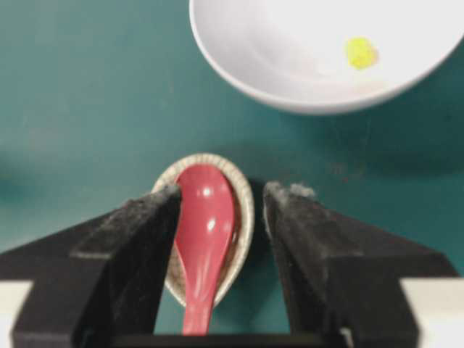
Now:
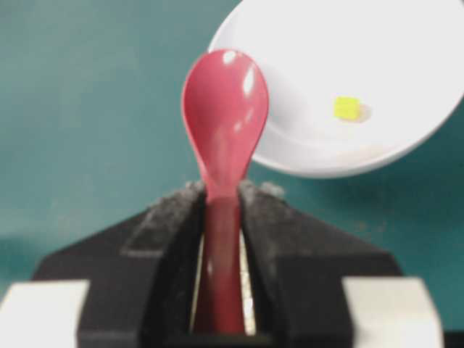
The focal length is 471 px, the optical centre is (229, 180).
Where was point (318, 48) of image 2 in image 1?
out of view
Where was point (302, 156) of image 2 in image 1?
[289, 92]
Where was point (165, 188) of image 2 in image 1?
[146, 115]
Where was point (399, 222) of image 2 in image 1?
[379, 167]
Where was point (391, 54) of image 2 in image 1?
out of view
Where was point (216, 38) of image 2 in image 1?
out of view
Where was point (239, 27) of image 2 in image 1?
out of view
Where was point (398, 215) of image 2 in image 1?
[378, 160]
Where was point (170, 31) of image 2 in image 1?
out of view
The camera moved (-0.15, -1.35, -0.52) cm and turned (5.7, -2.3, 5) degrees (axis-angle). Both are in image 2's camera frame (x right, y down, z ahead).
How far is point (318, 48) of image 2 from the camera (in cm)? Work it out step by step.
In image 1: out of view, so can't triangulate
Depth by eye ≈ 32.8 cm
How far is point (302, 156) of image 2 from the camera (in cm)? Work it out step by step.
In image 1: (289, 92)
Lens distortion: small
Corrected for the turn = (289, 92) rotated by (-5.7, 2.3, -5) degrees = (302, 134)
Disparity in y = 134 - 156 = -22 px
Pixels from centre = 134 - 180 = -46 px
Depth = (focal length · move down - pixels from centre · move ahead) / disparity = (471 · (-1.35) - (-46) · (-0.52)) / (-22) = (-635.85 - 23.92) / (-22) = -659.77 / (-22) = 30.0 cm
